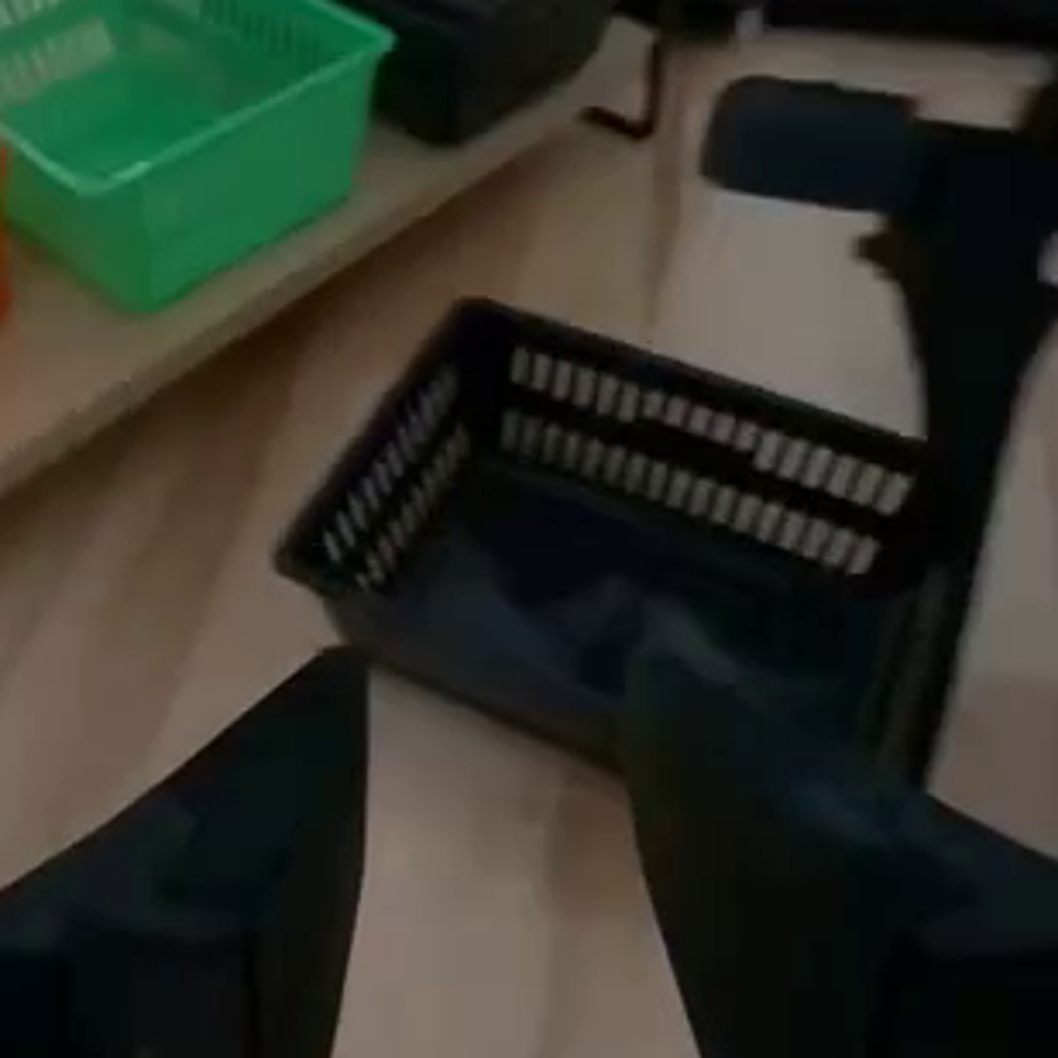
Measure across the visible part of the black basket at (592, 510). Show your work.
True span ≈ 15.5 cm
Edges: (341, 463), (951, 666)
Span in the image = √((951 − 341)² + (666 − 463)²) = 643 px
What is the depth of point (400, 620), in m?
0.28
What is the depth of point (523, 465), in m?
0.35
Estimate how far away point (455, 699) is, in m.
0.30
